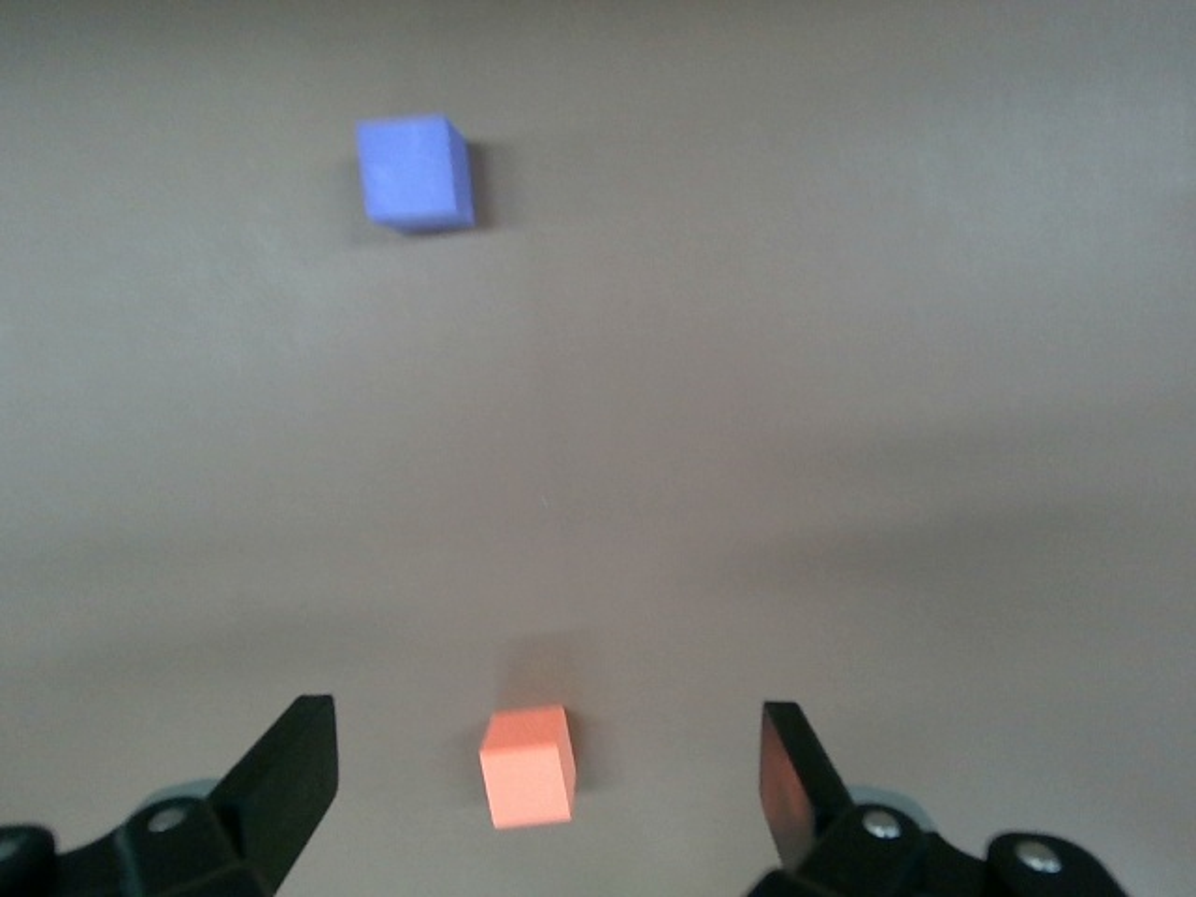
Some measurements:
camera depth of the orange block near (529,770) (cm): 55
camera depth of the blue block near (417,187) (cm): 47
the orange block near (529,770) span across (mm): 70
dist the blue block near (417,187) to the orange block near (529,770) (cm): 43
